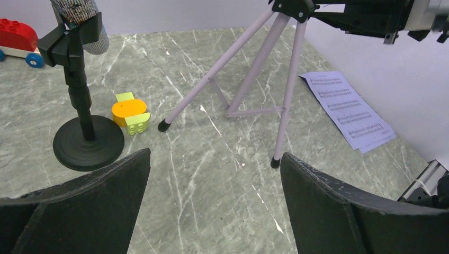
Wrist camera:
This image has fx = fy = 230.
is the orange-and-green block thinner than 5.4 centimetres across no
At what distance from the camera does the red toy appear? 42.4 centimetres
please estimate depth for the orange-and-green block 43.0 centimetres
